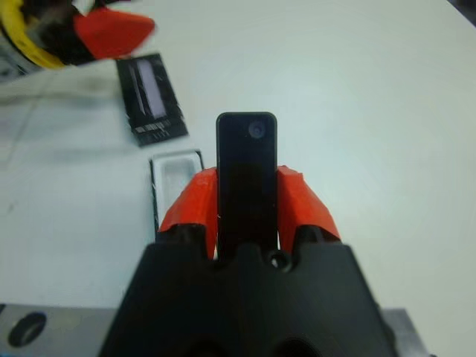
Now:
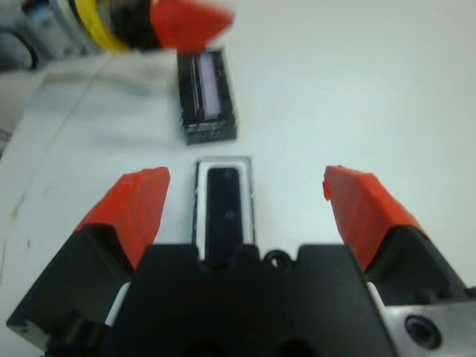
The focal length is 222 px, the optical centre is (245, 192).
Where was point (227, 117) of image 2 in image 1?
[172, 116]
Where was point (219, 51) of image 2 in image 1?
[157, 54]
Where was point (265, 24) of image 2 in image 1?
[199, 22]
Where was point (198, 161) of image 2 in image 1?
[152, 160]
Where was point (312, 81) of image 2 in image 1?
[250, 72]
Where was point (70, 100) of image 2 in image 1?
[18, 121]
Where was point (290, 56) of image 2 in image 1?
[227, 51]
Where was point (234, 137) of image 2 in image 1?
[182, 134]
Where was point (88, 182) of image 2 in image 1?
[49, 196]
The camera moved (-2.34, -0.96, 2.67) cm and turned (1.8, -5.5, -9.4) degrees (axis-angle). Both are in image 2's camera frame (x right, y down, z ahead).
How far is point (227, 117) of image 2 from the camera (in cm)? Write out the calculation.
Match in image 1: (172, 116)
Lens distortion: small
With the camera's turn undone = (172, 116) rotated by (-1.8, 5.5, 9.4) degrees = (208, 117)
Disparity in x = 208 - 227 = -19 px
Pixels from centre = 208 - 245 = -37 px
Depth = (focal length · move right - pixels from centre · move ahead) / disparity = (222 · (-2.34) - (-37) · 2.67) / (-19) = (-519.48 - (-98.79)) / (-19) = -420.69 / (-19) = 22.1 cm
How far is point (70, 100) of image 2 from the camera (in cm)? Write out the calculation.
Match in image 1: (18, 121)
Lens distortion: too large to triangulate
Depth by eye ≈ 24.3 cm
